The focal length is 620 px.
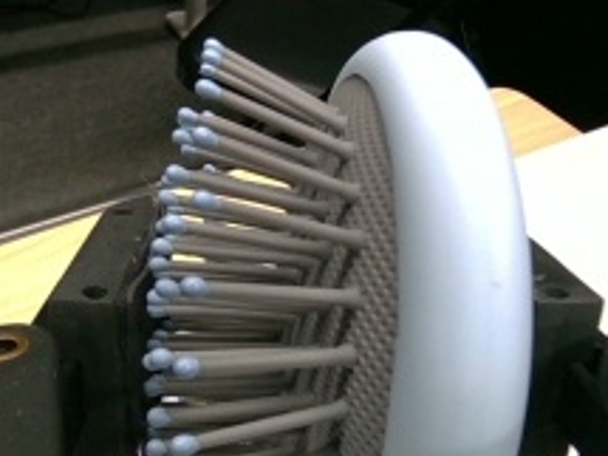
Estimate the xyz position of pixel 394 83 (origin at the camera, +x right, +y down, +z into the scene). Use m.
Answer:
(0.012, -0.019, 0.082)

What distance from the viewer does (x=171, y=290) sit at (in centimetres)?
8.0

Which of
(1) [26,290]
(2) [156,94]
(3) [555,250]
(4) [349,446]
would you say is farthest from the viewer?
(2) [156,94]

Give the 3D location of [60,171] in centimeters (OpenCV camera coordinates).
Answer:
(-53.1, -12.3, 130.5)

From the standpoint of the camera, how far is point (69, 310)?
0.257 ft

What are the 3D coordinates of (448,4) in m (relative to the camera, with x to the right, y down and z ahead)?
(0.164, -0.256, 0.724)

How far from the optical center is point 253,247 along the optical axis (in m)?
0.087

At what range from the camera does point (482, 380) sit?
6.5cm

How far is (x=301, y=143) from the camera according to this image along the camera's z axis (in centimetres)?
9.5

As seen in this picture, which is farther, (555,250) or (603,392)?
(555,250)

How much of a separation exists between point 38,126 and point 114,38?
1.429 ft

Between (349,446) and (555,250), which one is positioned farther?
(555,250)

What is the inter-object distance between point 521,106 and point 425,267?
51.4cm

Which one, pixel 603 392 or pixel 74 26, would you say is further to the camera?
pixel 74 26

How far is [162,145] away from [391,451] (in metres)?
1.405

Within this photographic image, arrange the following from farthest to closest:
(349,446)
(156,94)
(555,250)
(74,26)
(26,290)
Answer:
(74,26) > (156,94) > (555,250) > (26,290) > (349,446)

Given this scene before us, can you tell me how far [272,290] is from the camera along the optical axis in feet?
0.257

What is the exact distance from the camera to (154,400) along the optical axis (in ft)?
0.272

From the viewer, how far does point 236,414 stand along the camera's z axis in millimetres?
80

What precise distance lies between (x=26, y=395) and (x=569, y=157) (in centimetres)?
46.5

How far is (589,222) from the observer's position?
41.6 centimetres

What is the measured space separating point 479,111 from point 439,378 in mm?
33

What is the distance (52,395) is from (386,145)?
0.165 feet
